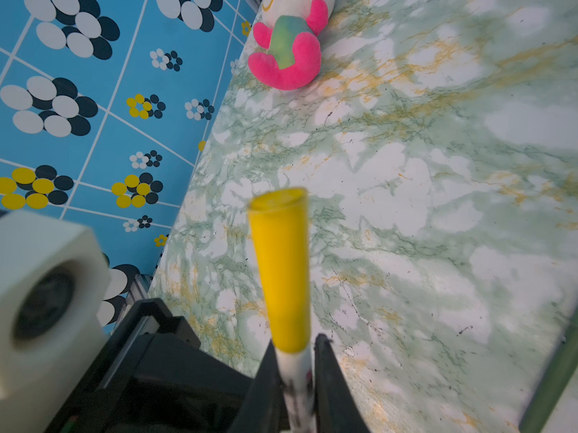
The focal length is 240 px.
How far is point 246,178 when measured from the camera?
438 mm

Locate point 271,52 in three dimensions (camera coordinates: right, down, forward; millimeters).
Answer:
(-25, -235, 365)

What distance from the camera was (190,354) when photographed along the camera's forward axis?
11.3cm

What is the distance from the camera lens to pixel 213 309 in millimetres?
417

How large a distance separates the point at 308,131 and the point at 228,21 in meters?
0.430

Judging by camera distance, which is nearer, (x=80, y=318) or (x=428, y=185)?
(x=80, y=318)

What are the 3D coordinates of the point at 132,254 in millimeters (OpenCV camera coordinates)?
(-389, 89, 615)

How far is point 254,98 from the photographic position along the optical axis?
0.479 metres

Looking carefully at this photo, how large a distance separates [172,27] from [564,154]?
663 mm

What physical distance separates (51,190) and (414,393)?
651mm

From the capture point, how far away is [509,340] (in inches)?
7.25

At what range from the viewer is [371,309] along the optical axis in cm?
25.5

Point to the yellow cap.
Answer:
(282,270)

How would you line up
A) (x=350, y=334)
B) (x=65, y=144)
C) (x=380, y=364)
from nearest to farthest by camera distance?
(x=380, y=364)
(x=350, y=334)
(x=65, y=144)

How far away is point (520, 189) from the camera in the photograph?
198mm

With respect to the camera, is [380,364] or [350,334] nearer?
[380,364]

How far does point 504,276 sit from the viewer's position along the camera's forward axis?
19.4 cm

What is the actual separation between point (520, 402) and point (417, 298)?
0.299ft
